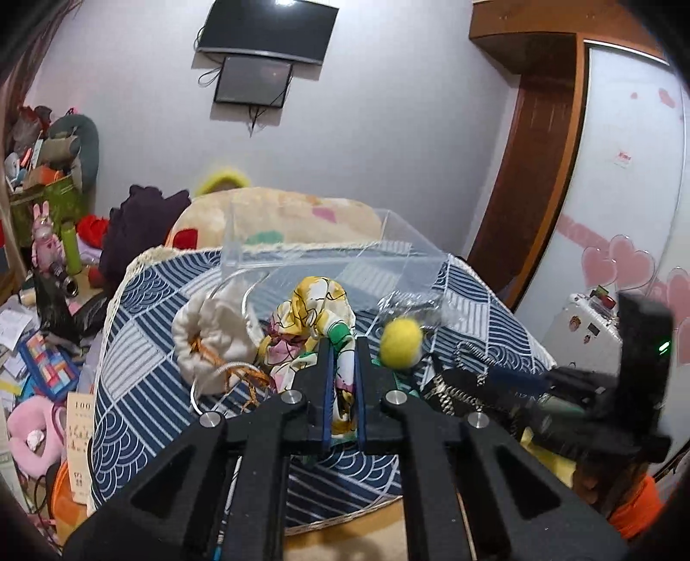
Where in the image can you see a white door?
(625, 173)

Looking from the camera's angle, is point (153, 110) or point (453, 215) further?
point (453, 215)

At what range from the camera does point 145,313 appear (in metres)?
0.236

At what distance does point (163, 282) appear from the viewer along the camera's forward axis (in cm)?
28.6

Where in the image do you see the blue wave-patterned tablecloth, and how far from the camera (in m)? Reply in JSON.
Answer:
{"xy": [142, 345], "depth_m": 0.202}

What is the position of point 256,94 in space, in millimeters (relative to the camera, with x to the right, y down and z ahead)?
(-482, -1004, 1123)

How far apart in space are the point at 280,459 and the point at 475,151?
246.5 centimetres

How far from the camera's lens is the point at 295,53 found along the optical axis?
1.056 metres

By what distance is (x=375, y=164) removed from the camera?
1.689 metres

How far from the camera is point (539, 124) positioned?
4.930ft

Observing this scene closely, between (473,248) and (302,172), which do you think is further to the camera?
(473,248)

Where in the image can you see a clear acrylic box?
[319,255]

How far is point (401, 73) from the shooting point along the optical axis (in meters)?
1.360

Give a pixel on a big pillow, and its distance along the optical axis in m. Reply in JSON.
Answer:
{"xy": [280, 216], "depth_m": 0.377}

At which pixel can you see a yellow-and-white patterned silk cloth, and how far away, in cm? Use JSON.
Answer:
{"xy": [315, 311], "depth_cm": 13.5}

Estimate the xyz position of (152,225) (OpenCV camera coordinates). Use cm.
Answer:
(-53.3, -14.8, 58.1)

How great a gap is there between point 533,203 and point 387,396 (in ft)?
7.579

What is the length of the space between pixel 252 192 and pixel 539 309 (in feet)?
4.899

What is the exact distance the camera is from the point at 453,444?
6.1 centimetres

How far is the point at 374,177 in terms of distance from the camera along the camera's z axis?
174.1 centimetres

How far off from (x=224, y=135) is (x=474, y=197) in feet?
6.889

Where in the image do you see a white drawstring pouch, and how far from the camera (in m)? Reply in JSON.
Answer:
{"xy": [211, 341], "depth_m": 0.180}

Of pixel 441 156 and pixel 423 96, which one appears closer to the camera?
pixel 423 96
